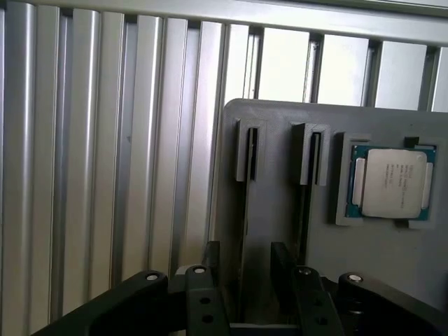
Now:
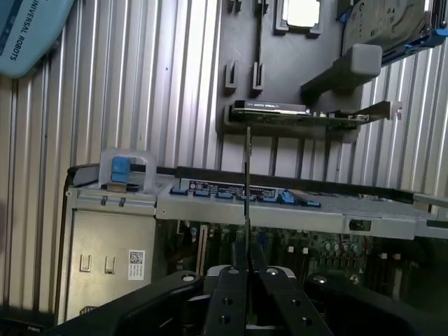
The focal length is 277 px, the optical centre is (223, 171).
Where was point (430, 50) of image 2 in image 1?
out of view
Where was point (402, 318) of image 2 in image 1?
on the gripper
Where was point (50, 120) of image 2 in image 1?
out of view
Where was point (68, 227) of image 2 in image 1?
out of view
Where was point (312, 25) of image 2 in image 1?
[416, 215]
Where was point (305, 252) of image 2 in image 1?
out of view
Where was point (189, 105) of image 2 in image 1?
out of view
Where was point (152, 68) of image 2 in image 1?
[83, 291]
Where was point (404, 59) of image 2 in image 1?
out of view
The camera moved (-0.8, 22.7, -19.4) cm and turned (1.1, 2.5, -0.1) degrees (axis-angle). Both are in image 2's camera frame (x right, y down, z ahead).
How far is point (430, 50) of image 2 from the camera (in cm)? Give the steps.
In image 1: out of view, so can't triangulate
Depth by eye ≈ 40.7 cm
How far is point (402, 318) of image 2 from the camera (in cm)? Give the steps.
In image 1: it moves with the camera, so can't triangulate
Depth by eye ≈ 7.6 cm
